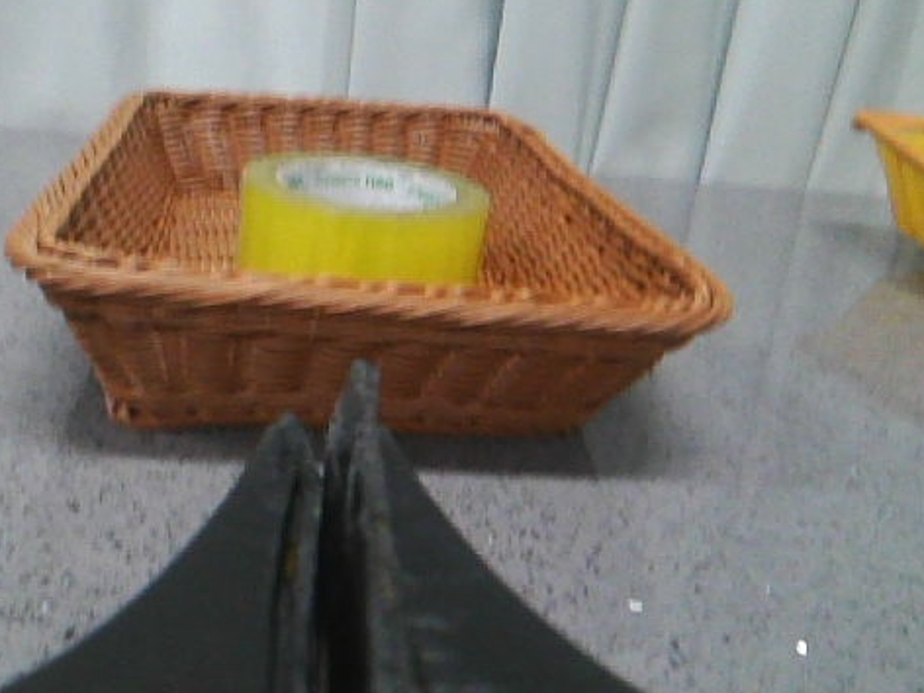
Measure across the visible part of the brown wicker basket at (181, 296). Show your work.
Real span ≈ 23.9 cm
Opposite edges: (8, 256), (711, 272)
Span in the image = √((711 − 8)² + (272 − 256)²) = 703 px
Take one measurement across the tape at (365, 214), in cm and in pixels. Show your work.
Real span ≈ 10.5 cm
Opposite edges: (241, 211), (486, 226)
Span in the image = √((486 − 241)² + (226 − 211)²) = 245 px
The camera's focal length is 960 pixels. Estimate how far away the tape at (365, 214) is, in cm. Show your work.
Distance from the camera = focal length × real span / span in the image = 960 × 10.5 / 245 = 41.1 cm
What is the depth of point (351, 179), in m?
0.461
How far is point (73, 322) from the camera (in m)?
0.303
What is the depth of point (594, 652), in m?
0.249
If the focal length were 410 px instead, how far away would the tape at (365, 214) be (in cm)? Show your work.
Distance from the camera = focal length × real span / span in the image = 410 × 10.5 / 245 = 17.6 cm
